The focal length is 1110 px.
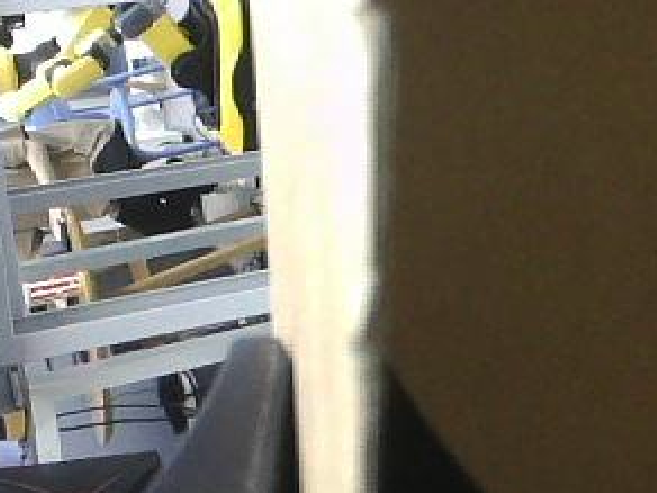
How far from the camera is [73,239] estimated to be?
253.2 centimetres

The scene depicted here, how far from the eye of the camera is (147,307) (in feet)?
5.650

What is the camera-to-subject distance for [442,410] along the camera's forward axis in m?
0.092

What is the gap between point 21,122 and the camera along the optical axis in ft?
9.398

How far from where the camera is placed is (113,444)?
2220 millimetres

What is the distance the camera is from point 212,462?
0.298ft

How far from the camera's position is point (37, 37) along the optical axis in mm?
2878

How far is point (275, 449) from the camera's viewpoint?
95 millimetres
